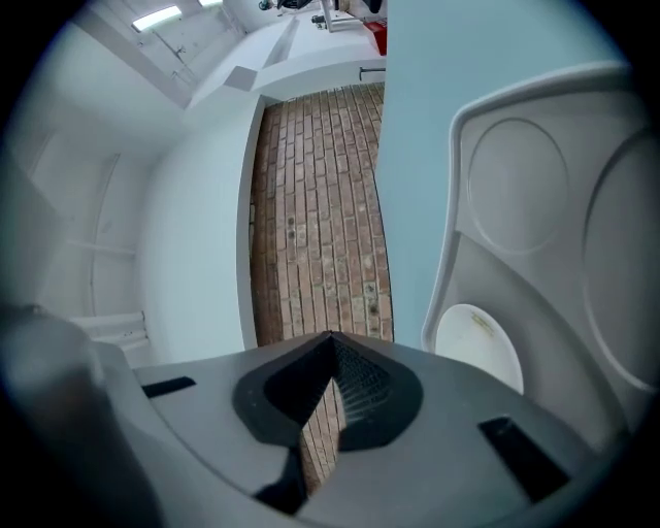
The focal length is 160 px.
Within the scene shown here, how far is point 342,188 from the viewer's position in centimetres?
74.8

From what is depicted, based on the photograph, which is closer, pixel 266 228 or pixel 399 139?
pixel 399 139

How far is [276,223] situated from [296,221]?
11.6cm

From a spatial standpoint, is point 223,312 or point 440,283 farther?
point 223,312

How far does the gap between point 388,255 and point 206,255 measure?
93.6 centimetres

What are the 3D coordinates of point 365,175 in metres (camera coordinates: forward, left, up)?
(0.729, -0.173, 0.435)

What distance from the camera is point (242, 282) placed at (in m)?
0.703

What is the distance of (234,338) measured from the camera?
0.655 meters

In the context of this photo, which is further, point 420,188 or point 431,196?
point 420,188

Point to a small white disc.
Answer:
(481, 347)

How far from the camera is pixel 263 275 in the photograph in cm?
79.7

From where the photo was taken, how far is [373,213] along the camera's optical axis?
708mm

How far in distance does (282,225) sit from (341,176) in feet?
1.329

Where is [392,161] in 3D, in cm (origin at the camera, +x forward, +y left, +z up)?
(40.0, -18.0, 29.5)

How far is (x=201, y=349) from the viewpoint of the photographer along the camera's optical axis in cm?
70.2

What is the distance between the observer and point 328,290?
72.5 centimetres

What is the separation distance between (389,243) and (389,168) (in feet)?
0.952

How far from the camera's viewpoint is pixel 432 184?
0.214m
